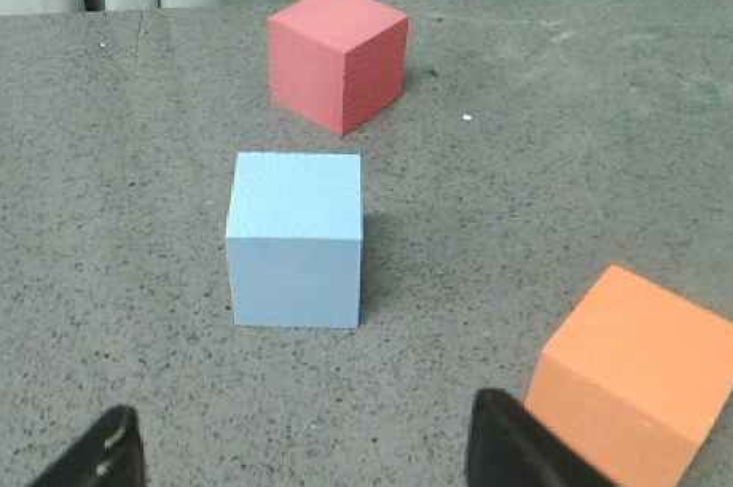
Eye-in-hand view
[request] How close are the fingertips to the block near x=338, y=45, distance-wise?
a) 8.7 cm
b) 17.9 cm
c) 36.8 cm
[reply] c
